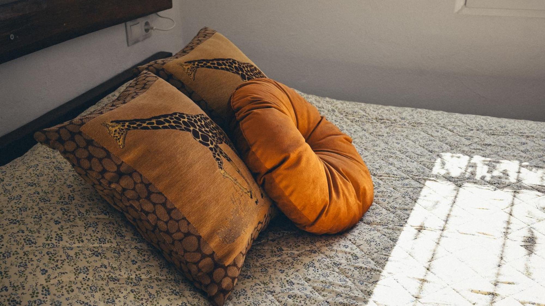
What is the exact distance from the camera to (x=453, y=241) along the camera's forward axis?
1.06m

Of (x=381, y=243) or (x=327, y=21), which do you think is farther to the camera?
(x=327, y=21)

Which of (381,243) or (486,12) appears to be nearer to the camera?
(381,243)

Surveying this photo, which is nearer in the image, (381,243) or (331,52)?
(381,243)

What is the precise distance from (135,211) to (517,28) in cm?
210

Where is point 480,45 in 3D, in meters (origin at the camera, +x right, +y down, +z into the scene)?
(1.07, -0.56, 2.19)

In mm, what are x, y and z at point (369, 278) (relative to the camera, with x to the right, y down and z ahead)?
(217, 281, 948)

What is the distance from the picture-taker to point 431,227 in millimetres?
1113

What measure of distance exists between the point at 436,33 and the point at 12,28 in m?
1.93

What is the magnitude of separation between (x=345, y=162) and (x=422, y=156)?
41 centimetres

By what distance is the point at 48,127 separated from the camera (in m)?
1.19

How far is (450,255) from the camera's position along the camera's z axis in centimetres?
101

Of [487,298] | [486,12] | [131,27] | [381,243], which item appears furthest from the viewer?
[486,12]

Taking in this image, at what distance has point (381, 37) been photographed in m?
2.29

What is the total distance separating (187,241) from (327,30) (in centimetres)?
180

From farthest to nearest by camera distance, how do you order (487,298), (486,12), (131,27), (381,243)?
1. (486,12)
2. (131,27)
3. (381,243)
4. (487,298)

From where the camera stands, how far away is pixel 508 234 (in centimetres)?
109

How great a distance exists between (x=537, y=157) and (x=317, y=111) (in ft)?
2.54

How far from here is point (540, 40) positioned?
212 centimetres

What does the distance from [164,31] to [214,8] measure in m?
0.39

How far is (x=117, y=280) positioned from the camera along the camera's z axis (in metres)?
0.80

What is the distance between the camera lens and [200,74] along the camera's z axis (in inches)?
48.2

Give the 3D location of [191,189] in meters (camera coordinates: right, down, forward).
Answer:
(-0.16, 0.07, 0.83)
